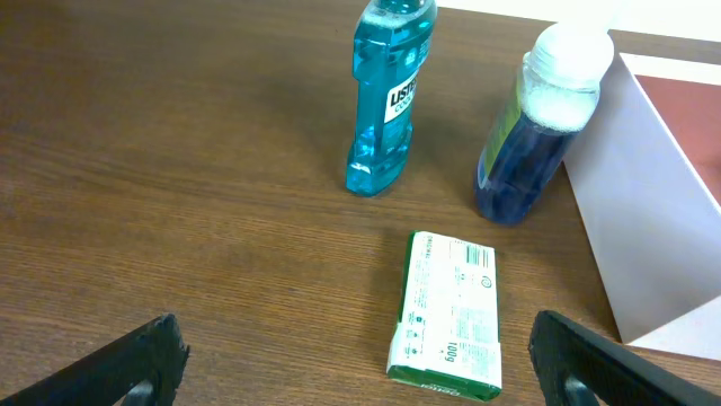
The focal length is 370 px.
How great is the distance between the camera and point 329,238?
26.2 centimetres

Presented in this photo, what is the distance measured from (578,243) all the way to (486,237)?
0.233 ft

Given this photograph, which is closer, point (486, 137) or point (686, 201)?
point (686, 201)

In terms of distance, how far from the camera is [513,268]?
0.837 feet

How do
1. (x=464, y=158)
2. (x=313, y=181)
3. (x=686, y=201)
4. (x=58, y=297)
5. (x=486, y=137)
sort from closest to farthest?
(x=686, y=201) → (x=58, y=297) → (x=313, y=181) → (x=464, y=158) → (x=486, y=137)

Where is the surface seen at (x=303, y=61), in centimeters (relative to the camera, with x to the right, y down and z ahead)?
(-6.7, -16.1, 41.4)

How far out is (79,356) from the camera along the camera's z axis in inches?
7.88

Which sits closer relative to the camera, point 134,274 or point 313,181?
point 134,274

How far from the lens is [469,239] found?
0.883 ft

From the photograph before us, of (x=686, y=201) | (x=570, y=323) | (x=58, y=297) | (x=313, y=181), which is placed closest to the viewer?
(x=570, y=323)

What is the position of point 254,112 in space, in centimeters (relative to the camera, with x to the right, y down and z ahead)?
(-10.4, -8.7, 34.9)

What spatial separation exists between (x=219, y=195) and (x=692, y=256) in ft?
0.968

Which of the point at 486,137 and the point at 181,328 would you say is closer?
the point at 181,328

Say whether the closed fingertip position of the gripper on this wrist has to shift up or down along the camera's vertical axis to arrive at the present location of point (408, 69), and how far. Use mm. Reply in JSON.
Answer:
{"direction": "up", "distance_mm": 113}

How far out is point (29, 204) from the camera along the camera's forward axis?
263 millimetres

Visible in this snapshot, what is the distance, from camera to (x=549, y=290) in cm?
24.7

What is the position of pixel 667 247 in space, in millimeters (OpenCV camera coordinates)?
(167, 24, 198)

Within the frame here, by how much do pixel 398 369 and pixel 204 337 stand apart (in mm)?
113

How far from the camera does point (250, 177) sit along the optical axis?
0.966 feet

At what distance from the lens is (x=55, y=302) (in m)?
0.219

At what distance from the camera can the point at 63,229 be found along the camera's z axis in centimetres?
25.2

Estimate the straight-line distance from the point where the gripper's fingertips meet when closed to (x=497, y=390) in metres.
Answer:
0.126

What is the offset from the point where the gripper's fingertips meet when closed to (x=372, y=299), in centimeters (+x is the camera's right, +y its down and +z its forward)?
(0.7, 2.7, 13.9)

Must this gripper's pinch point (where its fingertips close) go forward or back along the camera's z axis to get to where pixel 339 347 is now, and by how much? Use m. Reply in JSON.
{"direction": "forward", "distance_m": 0.118}

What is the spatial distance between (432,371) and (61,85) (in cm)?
42.4

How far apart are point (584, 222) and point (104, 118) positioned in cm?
42.1

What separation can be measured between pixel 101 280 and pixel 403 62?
0.753 feet
